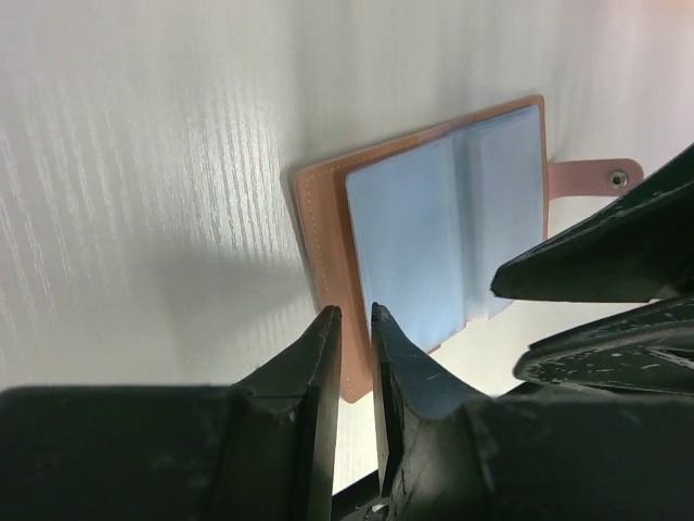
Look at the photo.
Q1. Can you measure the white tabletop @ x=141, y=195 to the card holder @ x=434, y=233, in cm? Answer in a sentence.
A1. The segment joining the white tabletop @ x=141, y=195 and the card holder @ x=434, y=233 has a length of 11.7 centimetres.

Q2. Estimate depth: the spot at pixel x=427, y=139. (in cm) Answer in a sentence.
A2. Along the camera's viewing axis, the spot at pixel x=427, y=139 is 18.0 centimetres out.

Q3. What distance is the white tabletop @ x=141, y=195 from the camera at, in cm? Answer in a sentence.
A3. From the viewpoint of this photo, the white tabletop @ x=141, y=195 is 12.0 centimetres away.

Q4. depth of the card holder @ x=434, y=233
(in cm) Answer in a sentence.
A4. By my estimate, the card holder @ x=434, y=233 is 18.6 centimetres from the camera.

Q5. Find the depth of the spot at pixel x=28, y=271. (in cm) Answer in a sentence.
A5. The spot at pixel x=28, y=271 appears at a camera distance of 10.8 centimetres.

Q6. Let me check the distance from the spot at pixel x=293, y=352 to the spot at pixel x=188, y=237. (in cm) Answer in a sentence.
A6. The estimated distance from the spot at pixel x=188, y=237 to the spot at pixel x=293, y=352 is 5.6 centimetres.

